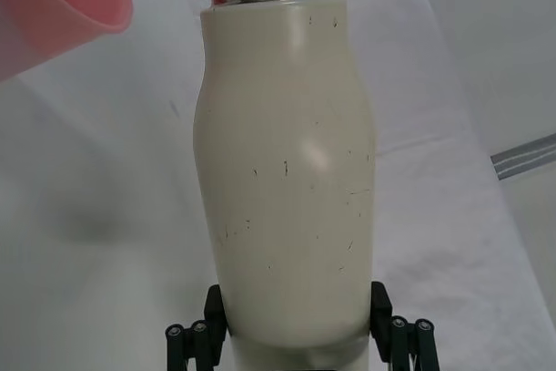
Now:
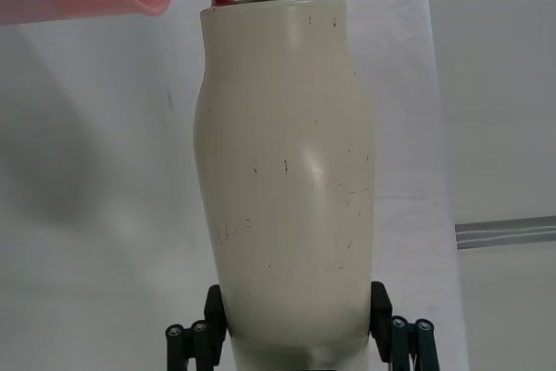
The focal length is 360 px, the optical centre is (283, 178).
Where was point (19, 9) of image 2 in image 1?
[8, 61]
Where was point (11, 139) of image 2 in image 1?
[39, 177]
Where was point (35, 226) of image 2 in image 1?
[81, 246]
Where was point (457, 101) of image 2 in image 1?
[463, 30]
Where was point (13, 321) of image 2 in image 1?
[84, 329]
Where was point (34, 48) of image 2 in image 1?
[37, 93]
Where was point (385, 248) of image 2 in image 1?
[422, 196]
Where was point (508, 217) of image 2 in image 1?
[547, 133]
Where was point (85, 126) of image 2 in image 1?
[101, 150]
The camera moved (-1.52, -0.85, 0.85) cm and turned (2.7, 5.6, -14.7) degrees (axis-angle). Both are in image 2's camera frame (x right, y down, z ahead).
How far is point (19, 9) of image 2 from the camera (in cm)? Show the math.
Match in image 1: (8, 61)
Lens distortion: small
Corrected for the turn = (8, 61) rotated by (-2.7, -5.6, 14.7) degrees = (-5, -3)
Shift in x = -5 - 19 = -24 px
Pixels from centre = -5 - 283 = -288 px
Depth = (focal length × move right - pixels from centre × move ahead) / shift = (360 × (-1.52) - (-288) × 0.85) / (-24) = (-547.2 - (-244.8)) / (-24) = -302.4 / (-24) = 12.6 cm
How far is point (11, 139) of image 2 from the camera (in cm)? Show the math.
Match in image 1: (39, 177)
Lens distortion: small
Corrected for the turn = (39, 177) rotated by (-2.7, -5.6, 14.7) degrees = (-8, 123)
Shift in x = -8 - 11 = -19 px
Pixels from centre = -8 - 283 = -291 px
Depth = (focal length × move right - pixels from centre × move ahead) / shift = (360 × (-1.52) - (-291) × 0.85) / (-19) = (-547.2 - (-247.35)) / (-19) = -299.85 / (-19) = 15.8 cm
